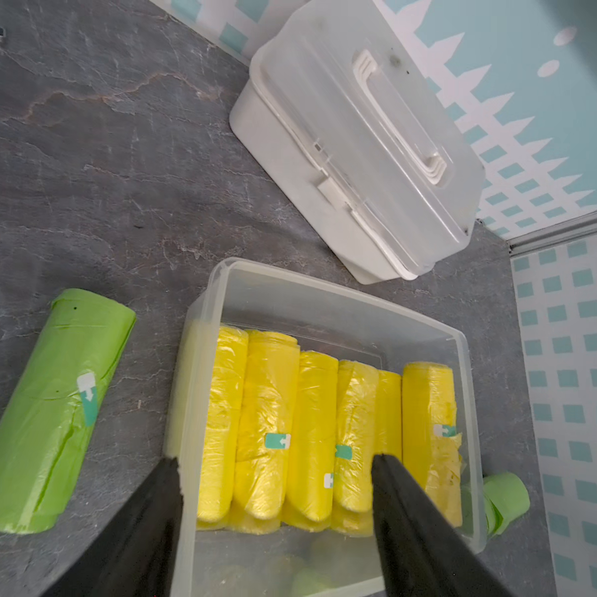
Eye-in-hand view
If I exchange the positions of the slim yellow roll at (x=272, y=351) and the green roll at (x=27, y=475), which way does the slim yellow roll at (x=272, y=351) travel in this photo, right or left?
left
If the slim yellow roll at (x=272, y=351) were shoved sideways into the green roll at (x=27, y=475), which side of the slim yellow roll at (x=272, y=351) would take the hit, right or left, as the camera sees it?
left
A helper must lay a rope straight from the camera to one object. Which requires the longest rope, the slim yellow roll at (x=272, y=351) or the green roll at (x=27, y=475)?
the slim yellow roll
